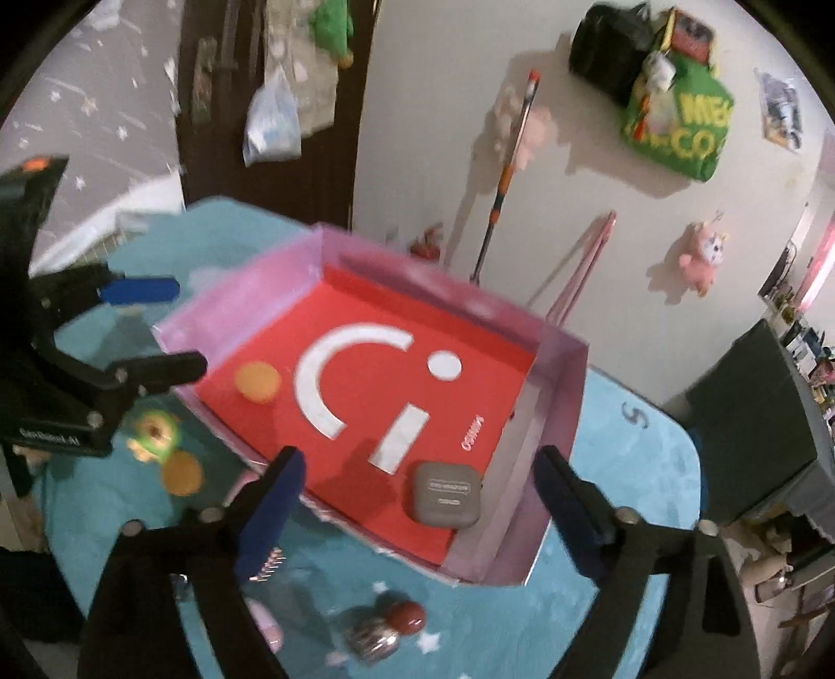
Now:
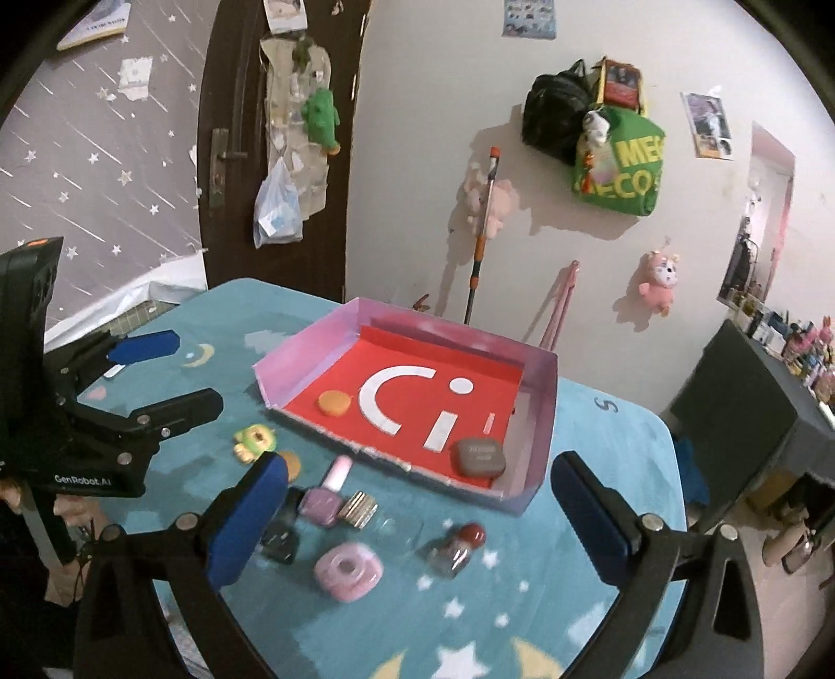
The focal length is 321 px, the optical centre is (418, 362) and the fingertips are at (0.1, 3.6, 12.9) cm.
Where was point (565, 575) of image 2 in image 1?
[522, 670]
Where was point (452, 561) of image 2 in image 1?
[370, 650]
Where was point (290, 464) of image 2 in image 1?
[190, 473]
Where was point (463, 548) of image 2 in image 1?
[389, 635]
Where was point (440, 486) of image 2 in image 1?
[370, 549]
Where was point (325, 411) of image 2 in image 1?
[244, 394]
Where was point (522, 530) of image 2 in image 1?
[480, 611]
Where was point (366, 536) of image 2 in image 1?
[269, 590]
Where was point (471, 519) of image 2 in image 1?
[413, 589]
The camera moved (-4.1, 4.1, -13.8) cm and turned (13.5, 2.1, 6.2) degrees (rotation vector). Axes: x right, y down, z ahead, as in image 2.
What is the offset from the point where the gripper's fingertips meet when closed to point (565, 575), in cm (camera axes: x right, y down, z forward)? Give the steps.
In image 1: (522, 670)
Lens distortion: too large to triangulate
Depth ≈ 22.6 cm
Right of the camera ≈ 13.7 cm
Down from the camera ≈ 19.7 cm
Offset = (right, down, depth) − fingertips = (13.7, 19.7, 22.6) − (0.1, 3.6, 12.9) = (13.6, 16.1, 9.7) cm
If I closed now, would that point be between the fingertips? no
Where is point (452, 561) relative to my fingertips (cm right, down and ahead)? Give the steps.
In image 1: (370, 650)
Lens distortion: too large to triangulate
Depth ≈ 22.0 cm
Right of the camera ≈ 2.7 cm
Down from the camera ≈ 15.9 cm
Offset = (right, down, depth) − fingertips = (2.7, 15.9, 22.0) − (0.1, 3.6, 12.9) = (2.6, 12.3, 9.1) cm
If I closed now, would that point be between the fingertips? no
